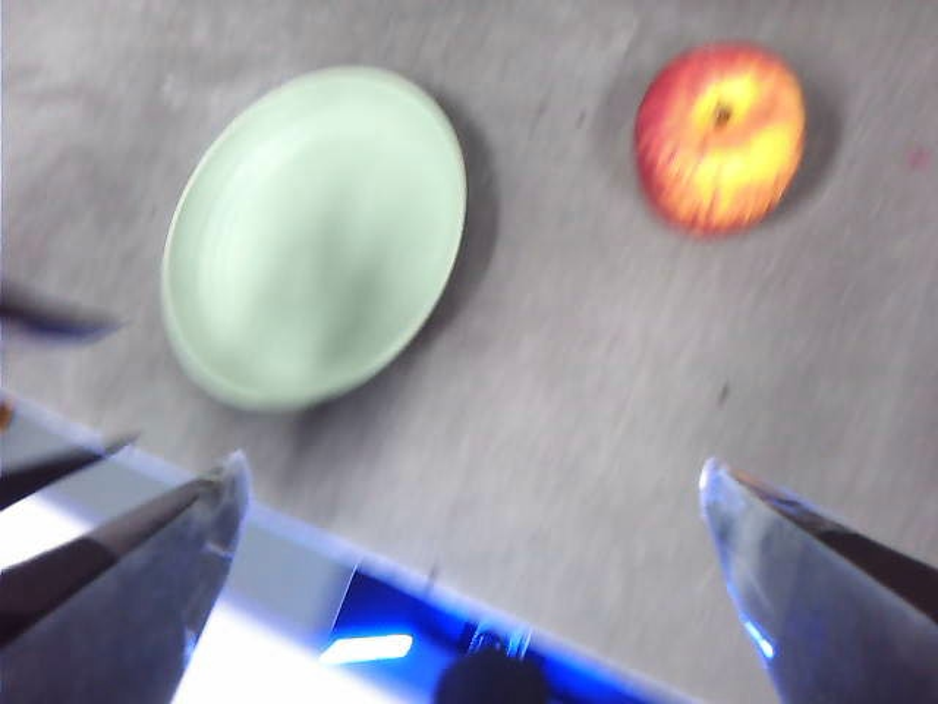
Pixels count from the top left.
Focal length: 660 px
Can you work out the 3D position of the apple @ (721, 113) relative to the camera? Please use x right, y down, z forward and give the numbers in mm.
(98, -96, 270)
